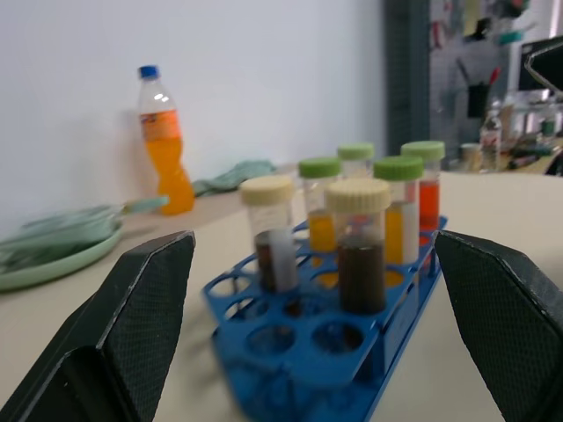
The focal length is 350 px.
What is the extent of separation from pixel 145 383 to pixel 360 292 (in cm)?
14.7

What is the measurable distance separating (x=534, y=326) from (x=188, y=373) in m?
0.220

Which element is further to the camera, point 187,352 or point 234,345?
point 187,352

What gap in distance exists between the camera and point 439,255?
0.318ft

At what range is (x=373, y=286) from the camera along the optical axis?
0.195 meters

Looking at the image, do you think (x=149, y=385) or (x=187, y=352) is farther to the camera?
(x=187, y=352)

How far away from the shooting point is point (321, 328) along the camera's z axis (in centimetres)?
19.3

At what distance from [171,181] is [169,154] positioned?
0.156 feet

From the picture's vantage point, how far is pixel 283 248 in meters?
0.223

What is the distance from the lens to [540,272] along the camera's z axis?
0.223ft

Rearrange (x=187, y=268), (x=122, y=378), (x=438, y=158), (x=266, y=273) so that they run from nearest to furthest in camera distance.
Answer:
(x=122, y=378) → (x=187, y=268) → (x=266, y=273) → (x=438, y=158)

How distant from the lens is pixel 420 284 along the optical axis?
28.8 cm

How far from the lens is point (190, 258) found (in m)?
0.096

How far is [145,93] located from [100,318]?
1.894 ft

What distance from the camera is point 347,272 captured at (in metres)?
0.195

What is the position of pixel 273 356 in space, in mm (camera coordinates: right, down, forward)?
(-5, 73, 175)

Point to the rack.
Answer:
(265,374)

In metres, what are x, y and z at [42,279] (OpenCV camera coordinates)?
(-0.282, 0.078, 0.400)
